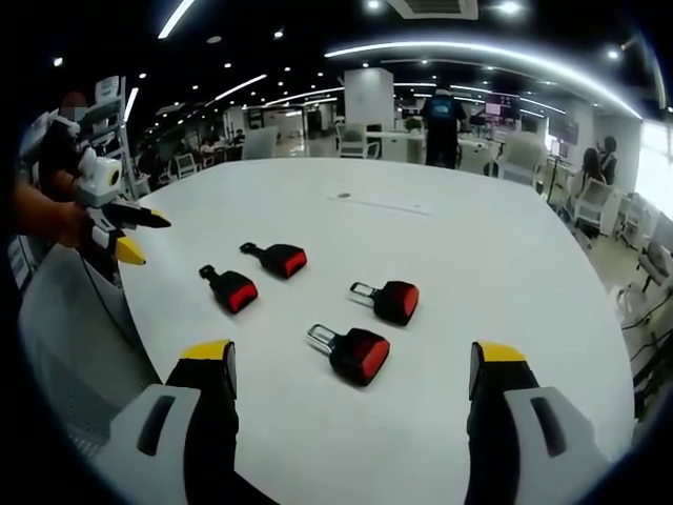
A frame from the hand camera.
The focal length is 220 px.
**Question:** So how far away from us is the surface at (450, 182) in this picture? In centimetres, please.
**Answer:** 82.7 cm

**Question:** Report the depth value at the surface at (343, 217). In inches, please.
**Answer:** 21.3 in

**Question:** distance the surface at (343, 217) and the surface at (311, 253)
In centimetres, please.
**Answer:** 16.8 cm

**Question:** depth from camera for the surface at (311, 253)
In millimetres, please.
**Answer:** 409 mm

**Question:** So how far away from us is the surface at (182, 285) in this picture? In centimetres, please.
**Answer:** 33.2 cm

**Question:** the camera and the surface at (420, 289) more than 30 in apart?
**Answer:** No

